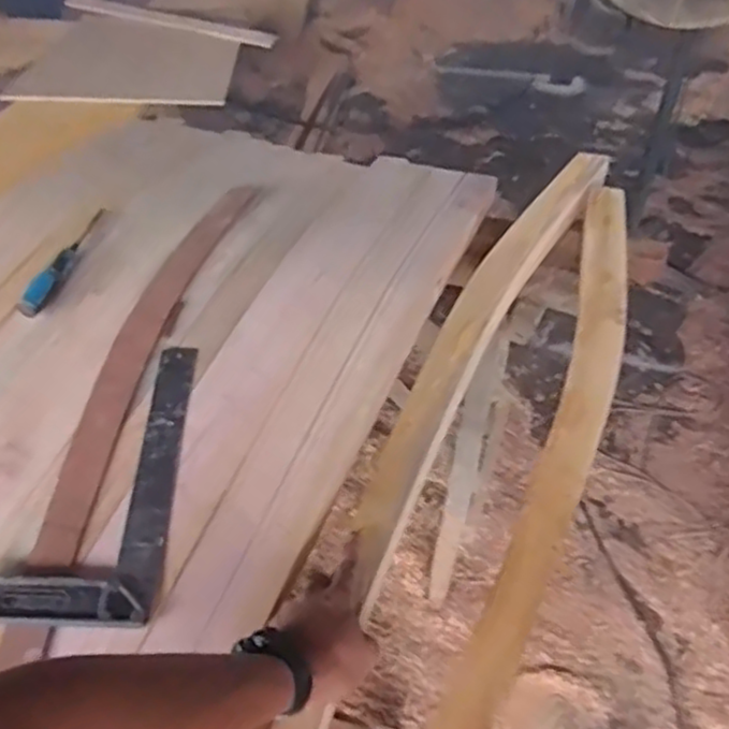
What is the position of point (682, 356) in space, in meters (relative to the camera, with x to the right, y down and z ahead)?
(0.937, -0.014, 2.323)

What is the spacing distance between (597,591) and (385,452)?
44.95 inches

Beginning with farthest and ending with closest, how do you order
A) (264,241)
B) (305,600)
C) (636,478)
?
(636,478)
(264,241)
(305,600)

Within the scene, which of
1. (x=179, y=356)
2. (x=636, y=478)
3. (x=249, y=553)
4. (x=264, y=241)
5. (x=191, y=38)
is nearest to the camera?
(x=249, y=553)

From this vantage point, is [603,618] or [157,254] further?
[603,618]

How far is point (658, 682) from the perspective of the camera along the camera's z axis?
1.589 meters

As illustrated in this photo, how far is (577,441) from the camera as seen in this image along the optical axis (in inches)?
32.94

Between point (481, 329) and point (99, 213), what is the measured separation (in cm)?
60.0

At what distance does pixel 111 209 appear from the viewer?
113.6 centimetres

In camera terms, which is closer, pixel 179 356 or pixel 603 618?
pixel 179 356

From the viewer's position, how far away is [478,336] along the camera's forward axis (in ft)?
3.227

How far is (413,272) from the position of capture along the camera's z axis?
1021 mm

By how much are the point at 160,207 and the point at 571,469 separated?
736 millimetres

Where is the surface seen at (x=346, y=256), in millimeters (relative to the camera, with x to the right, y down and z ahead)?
(-28, -147, 1039)

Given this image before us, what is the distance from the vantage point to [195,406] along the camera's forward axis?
2.772 feet

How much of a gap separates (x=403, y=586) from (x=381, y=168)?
96.7 cm

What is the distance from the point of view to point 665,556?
5.907 ft

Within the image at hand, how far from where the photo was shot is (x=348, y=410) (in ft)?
2.745

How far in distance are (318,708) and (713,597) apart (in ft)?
4.633

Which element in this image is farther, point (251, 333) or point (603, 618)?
point (603, 618)

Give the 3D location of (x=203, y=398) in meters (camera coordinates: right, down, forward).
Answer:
(-0.190, 0.041, 0.854)

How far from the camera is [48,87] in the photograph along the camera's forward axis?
1.866 metres

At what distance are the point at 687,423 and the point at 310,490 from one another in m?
1.642
